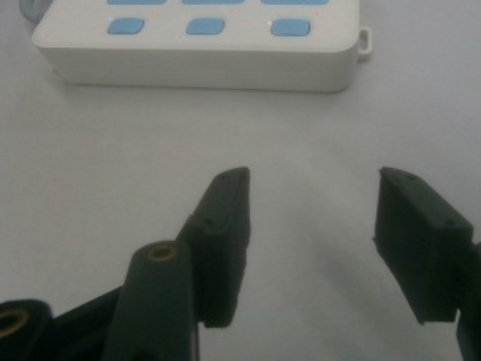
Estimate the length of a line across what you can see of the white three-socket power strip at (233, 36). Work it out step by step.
True size: about 17.8 cm
Edges: (34, 36), (371, 36)
Apparent size = 371 - 34 = 337 px
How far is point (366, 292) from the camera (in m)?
0.13
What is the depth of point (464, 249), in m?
0.07
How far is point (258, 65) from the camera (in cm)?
16.7
